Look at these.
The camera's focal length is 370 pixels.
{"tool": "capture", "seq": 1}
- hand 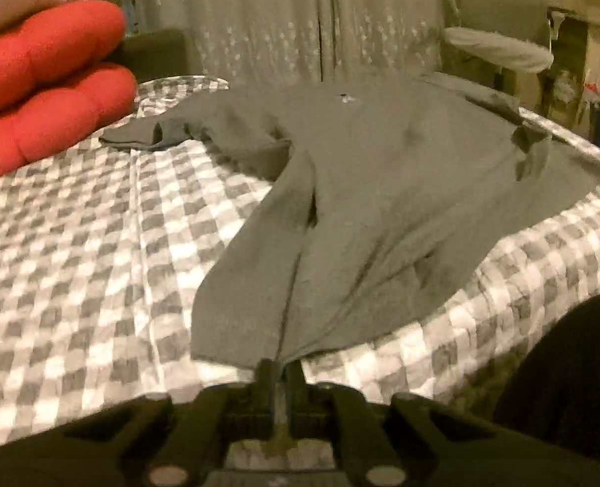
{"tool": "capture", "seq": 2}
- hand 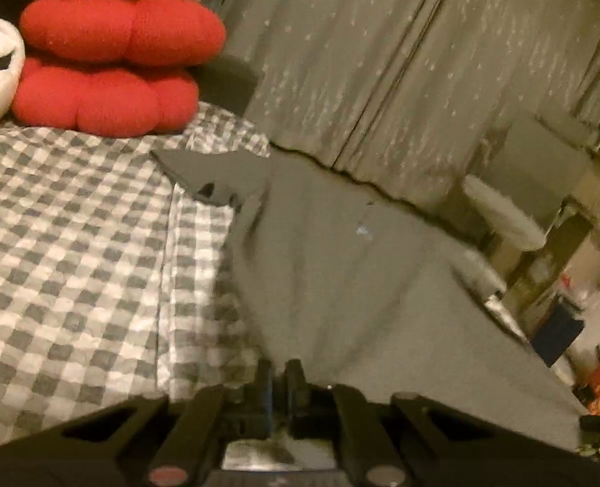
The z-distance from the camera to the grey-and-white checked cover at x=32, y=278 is 10.1in.
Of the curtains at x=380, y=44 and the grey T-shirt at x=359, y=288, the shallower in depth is the grey T-shirt.
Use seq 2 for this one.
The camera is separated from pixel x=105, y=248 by 12.8in.
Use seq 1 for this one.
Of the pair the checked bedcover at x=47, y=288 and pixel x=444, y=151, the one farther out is pixel x=444, y=151.
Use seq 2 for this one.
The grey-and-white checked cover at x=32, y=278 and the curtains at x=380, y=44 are 80.3in apart.
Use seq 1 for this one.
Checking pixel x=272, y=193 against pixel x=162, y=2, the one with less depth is pixel x=272, y=193.
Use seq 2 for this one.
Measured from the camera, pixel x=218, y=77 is 29.1in away.
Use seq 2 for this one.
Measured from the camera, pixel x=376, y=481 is 2.2in away.
